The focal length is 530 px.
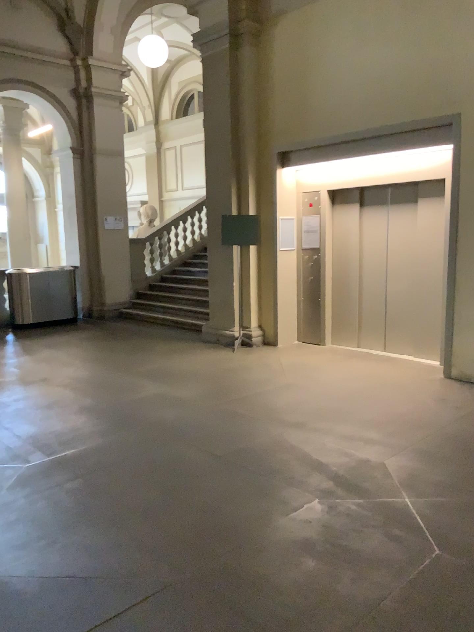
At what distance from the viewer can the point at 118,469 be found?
346 centimetres

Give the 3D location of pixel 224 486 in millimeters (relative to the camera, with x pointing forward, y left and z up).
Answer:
(3217, 69, -1084)

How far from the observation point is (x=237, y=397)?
495 cm

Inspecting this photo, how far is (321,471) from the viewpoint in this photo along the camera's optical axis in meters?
3.40

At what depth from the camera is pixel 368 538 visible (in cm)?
265

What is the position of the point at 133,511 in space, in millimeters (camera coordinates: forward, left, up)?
(2939, 574, -1128)

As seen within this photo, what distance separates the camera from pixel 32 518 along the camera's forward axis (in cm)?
288

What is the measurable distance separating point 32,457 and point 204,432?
4.14 ft

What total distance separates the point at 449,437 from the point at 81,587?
276 cm

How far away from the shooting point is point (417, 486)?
3168mm

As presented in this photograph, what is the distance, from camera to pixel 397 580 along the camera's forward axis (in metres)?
2.33

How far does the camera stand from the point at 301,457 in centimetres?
363

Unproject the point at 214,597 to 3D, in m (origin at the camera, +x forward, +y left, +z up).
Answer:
(2.25, 0.09, -1.23)

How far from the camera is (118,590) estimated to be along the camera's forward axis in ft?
7.55

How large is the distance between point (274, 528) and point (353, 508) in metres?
0.49

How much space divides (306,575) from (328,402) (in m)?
2.43
